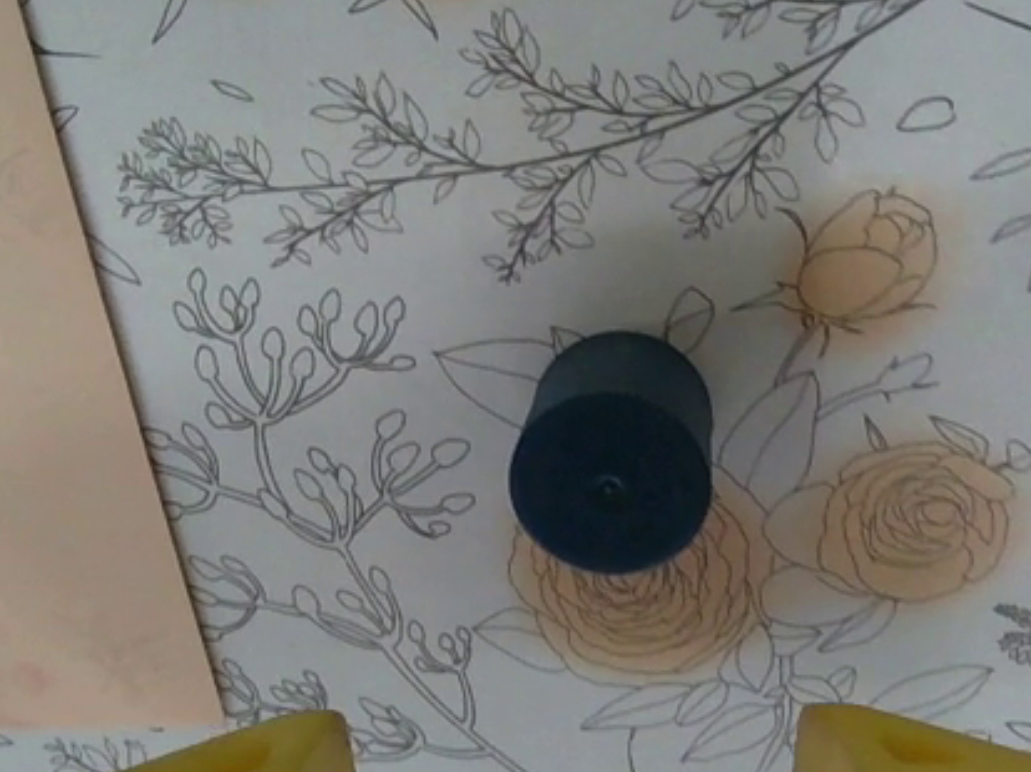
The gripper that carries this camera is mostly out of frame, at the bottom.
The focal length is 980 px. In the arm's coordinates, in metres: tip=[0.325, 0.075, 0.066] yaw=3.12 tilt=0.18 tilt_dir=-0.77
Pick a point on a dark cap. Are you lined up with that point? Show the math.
Dark cap: at (611, 451)
Spot straight below the gripper: (604, 590)
Gap right in the image ~ 0.001 m
Gap up in the image ~ 0.019 m
Image right, in the arm's axes = (cos(yaw), sin(yaw)) = (cos(3.12), sin(3.12)) = (-1.000, 0.022)
Image up, in the arm's axes = (-sin(yaw), cos(yaw)) = (-0.022, -1.000)
Move = gap right * image right + gap up * image up = 0.001 * (-1.000, 0.022) + 0.019 * (-0.022, -1.000) = (-0.001, -0.019) m
New position = tip + move = (0.325, 0.075) + (-0.001, -0.019) = (0.324, 0.056) m
Length of the move = sqrt((-0.001)**2 + (-0.019)**2) = 0.019 m
Lined up (within 0.02 m)? 0.019 < 0.02, so yes
